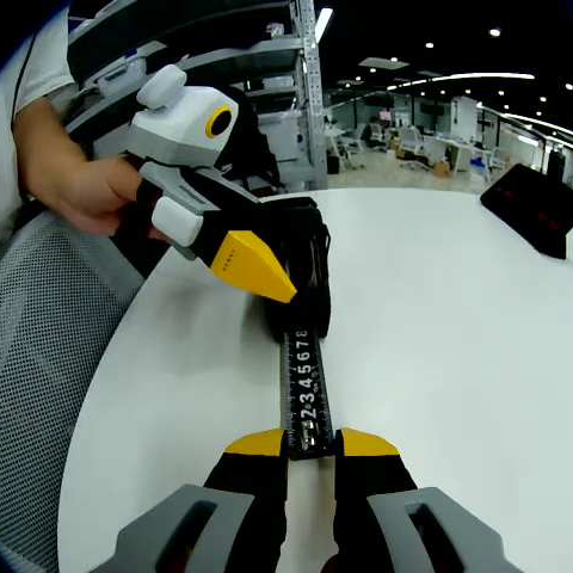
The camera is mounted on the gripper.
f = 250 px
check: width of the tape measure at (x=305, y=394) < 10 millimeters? No
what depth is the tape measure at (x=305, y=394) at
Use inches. ~5.1 inches
